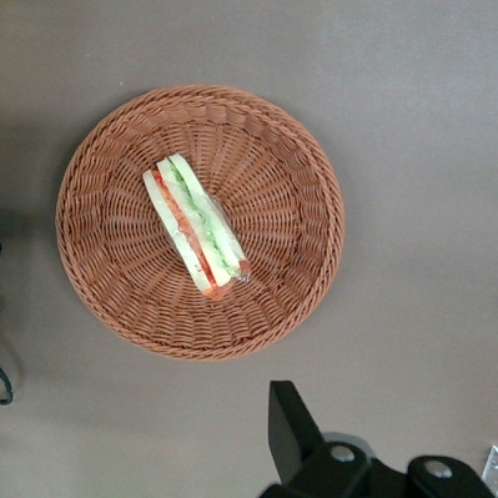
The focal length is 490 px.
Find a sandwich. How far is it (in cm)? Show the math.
Position in the image: (197, 227)
Opposite edges: (172, 239), (222, 213)
Apparent span = sqrt((222 - 172)^2 + (239 - 213)^2) = 56 px
Physical span ≈ 5.3 cm
Distance = focal length * physical span / apparent span = 490 * 5.3 / 56 = 46.4 cm
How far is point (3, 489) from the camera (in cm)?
66.4
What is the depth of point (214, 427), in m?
0.621
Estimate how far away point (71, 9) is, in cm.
48.7
